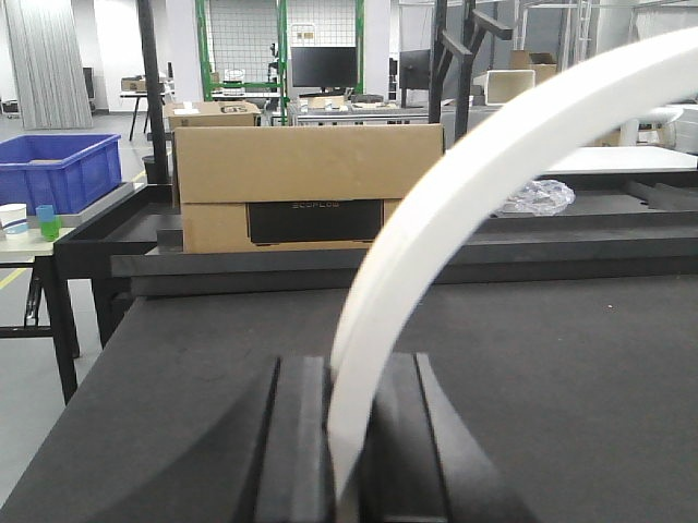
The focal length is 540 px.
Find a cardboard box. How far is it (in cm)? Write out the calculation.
Pixel: (325, 185)
Edges: (309, 126), (310, 248)
Apparent size = sqrt((310 - 309)**2 + (248 - 126)**2) = 122 px
True size ~ 21.7 cm
Distance = focal length * true size / apparent size = 540 * 21.7 / 122 = 96.0 cm
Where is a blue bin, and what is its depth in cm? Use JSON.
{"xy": [63, 171], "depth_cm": 146.5}
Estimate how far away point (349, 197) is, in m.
0.96
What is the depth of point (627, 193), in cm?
195.9
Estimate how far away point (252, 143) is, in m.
0.92
